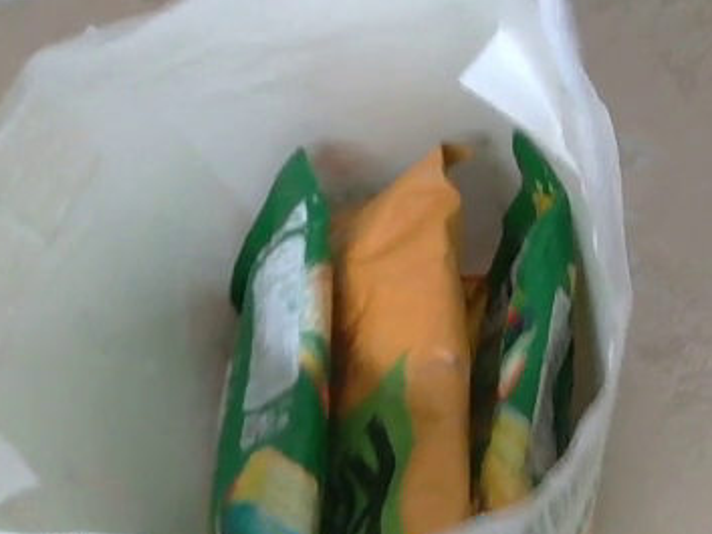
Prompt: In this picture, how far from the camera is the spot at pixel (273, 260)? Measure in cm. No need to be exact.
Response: 30

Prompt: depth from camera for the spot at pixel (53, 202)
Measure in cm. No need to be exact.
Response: 28

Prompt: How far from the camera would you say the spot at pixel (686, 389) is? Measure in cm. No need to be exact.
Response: 40

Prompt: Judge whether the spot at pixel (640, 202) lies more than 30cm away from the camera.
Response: Yes.

